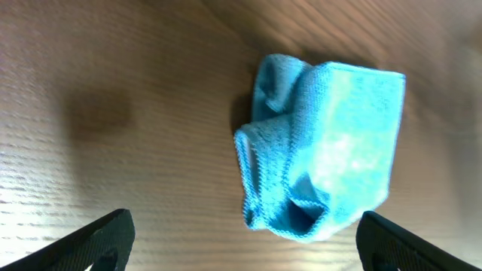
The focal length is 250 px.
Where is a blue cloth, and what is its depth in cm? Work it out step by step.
Position in the image: (315, 144)
Endpoints: (298, 240), (328, 62)
Span in pixels = sqrt((328 - 298)**2 + (240 - 62)**2) = 181 px
Real span ~ 11.7 cm
Depth = focal length * real span / span in pixels = 250 * 11.7 / 181 = 16.2 cm
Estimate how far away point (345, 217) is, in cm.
19.1
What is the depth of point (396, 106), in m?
0.202
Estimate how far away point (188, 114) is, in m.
0.158
